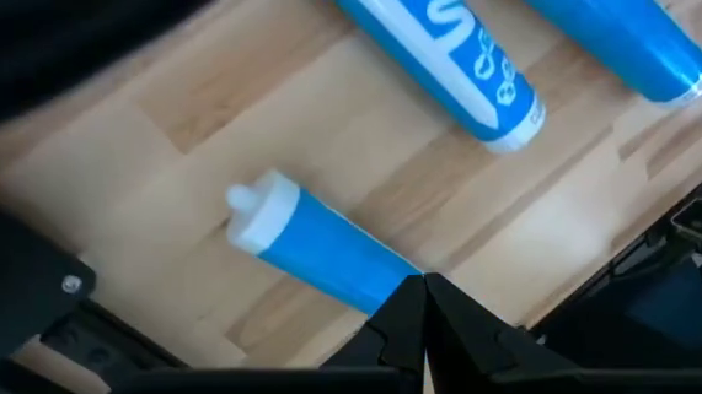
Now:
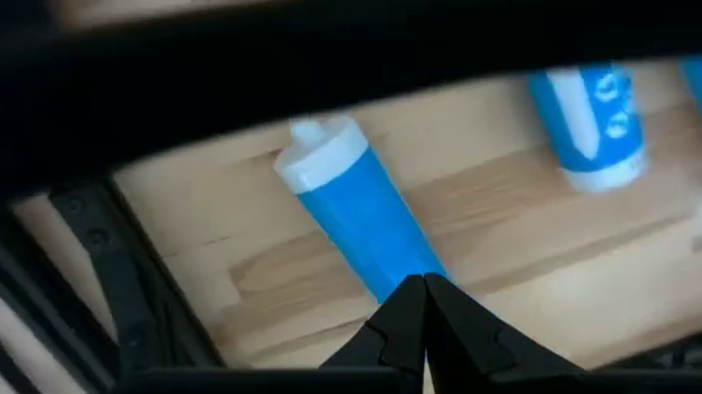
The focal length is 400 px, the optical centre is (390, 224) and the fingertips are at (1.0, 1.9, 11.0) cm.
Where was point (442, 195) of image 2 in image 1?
[384, 201]
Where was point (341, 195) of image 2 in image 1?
[294, 241]
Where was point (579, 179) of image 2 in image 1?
[496, 145]
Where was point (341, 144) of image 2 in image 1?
[276, 198]
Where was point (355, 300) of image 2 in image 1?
[344, 317]
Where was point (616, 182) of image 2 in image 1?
[526, 137]
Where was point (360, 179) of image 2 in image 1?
[306, 221]
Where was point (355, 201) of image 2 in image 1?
[309, 241]
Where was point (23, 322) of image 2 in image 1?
out of view
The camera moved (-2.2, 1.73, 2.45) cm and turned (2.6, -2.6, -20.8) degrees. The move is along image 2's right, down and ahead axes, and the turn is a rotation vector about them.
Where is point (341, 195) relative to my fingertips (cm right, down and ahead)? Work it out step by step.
Match in image 1: (294, 241)
Lens distortion: small
Without the rotation = (294, 241) rotated by (-2.6, 2.6, 20.8) degrees = (310, 227)
Shift in y = 227 - 195 = 32 px
Pixels from centre = 227 - 224 = 3 px
Depth = (focal length * move down - pixels from centre * move ahead) / shift = (400 * 1.73 - 3 * 2.45) / 32 = (692 - 7.35) / 32 = 684.65 / 32 = 21.4 cm
Right of the camera = (x - centre x) * depth / focal length = (341 - 390) * 21.4 / 400 = -2.6 cm
Down from the camera = (y - centre y) * depth / focal length = (195 - 224) * 21.4 / 400 = -1.6 cm
From the fingertips = (right, down, depth) - fingertips = (-2.6, -1.6, 21.4) - (1.0, 1.9, 11.0) = (-3.6, -3.5, 10.4) cm
Between the fingers? no
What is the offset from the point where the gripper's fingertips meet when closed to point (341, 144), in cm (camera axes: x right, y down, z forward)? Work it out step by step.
Match in image 1: (276, 198)
Lens distortion: small
Without the rotation = (276, 198) rotated by (-2.6, 2.6, 20.8) degrees = (309, 181)
Shift in y = 181 - 144 = 37 px
Pixels from centre = 181 - 224 = -43 px
Depth = (focal length * move down - pixels from centre * move ahead) / shift = (400 * 1.73 - (-43) * 2.45) / 37 = (692 - (-105.35)) / 37 = 797.35 / 37 = 21.6 cm
Right of the camera = (x - centre x) * depth / focal length = (341 - 390) * 21.6 / 400 = -2.6 cm
Down from the camera = (y - centre y) * depth / focal length = (144 - 224) * 21.6 / 400 = -4.3 cm
From the fingertips = (right, down, depth) - fingertips = (-2.6, -4.3, 21.6) - (1.0, 1.9, 11.0) = (-3.6, -6.2, 10.6) cm
Between the fingers? no
